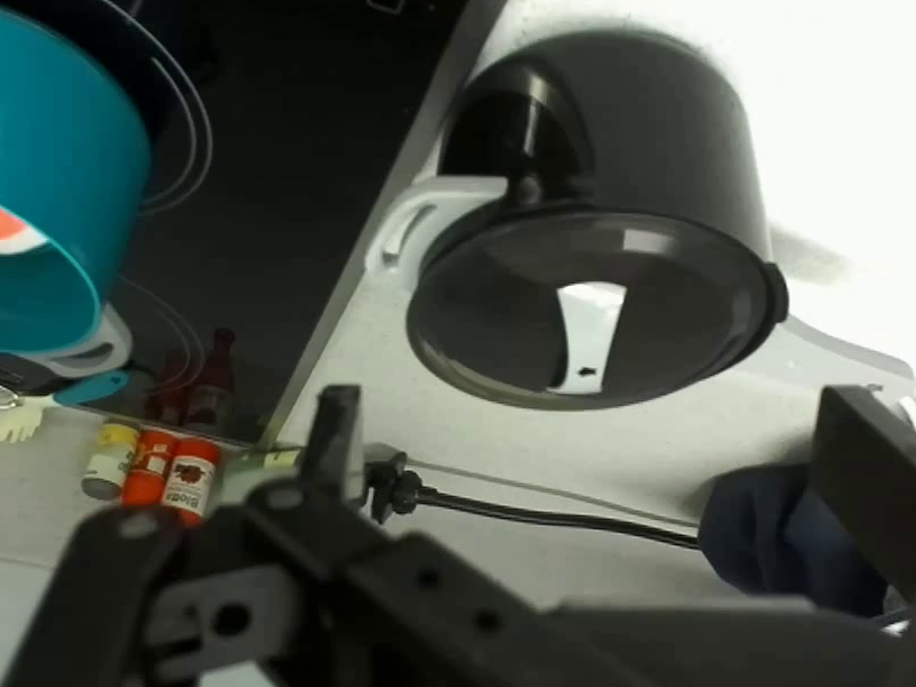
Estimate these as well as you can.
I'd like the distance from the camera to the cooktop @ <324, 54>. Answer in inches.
11.6 in

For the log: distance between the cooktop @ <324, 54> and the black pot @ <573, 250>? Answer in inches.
4.9 in

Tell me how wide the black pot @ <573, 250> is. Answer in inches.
4.7 in

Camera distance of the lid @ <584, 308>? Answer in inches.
9.6 in

